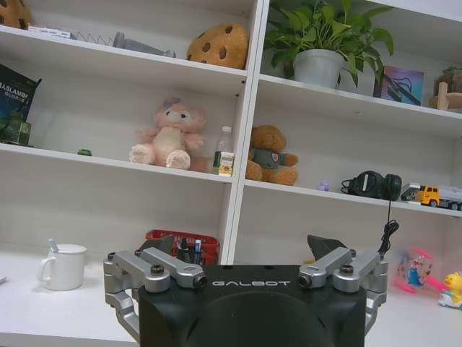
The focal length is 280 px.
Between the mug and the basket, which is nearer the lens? mug
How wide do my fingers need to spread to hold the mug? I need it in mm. 100
